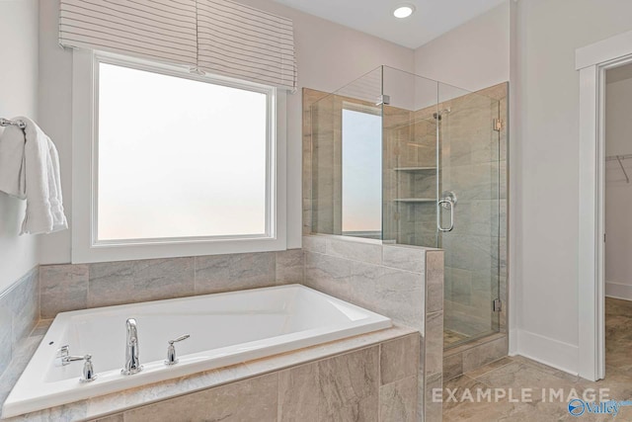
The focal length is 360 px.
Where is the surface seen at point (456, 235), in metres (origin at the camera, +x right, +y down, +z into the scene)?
(1.09, 0.19, 2.77)

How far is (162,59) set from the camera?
7.31ft

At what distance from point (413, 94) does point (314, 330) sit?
1.90 m

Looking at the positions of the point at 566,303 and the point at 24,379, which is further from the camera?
the point at 566,303

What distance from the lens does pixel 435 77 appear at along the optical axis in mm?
3299

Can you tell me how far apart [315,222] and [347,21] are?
168 cm

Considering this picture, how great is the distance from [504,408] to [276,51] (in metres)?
2.73

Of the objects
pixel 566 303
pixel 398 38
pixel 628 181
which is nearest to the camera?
pixel 566 303

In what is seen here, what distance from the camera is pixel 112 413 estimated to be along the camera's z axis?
3.60 ft

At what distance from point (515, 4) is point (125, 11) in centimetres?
277

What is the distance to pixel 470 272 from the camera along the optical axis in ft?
9.13

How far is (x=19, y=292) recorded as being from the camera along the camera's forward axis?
154 centimetres

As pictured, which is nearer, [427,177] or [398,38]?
[427,177]

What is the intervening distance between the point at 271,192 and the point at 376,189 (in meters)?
0.83

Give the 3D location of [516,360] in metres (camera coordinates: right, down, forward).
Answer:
(1.48, 1.10, 2.62)

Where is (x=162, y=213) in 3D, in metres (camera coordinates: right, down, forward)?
(-1.03, 0.02, 2.39)

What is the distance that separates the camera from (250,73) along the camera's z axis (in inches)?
99.9

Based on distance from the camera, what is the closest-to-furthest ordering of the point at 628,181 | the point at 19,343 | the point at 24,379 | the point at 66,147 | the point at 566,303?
the point at 24,379 → the point at 19,343 → the point at 66,147 → the point at 566,303 → the point at 628,181

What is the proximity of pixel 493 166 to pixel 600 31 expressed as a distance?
104 centimetres

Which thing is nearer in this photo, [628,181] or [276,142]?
[276,142]

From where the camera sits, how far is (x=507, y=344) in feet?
8.80

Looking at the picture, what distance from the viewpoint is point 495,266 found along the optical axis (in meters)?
2.77

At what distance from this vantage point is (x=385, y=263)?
2.06 m
